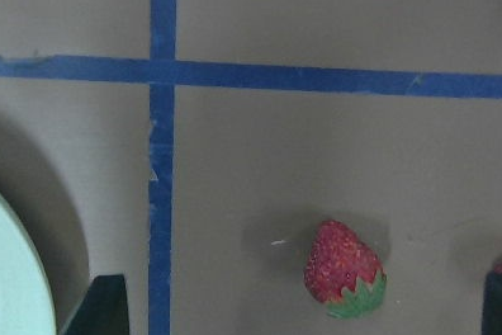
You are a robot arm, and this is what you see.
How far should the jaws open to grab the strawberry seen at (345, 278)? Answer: 3.4 cm.
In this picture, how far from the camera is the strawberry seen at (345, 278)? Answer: 23.1 cm.
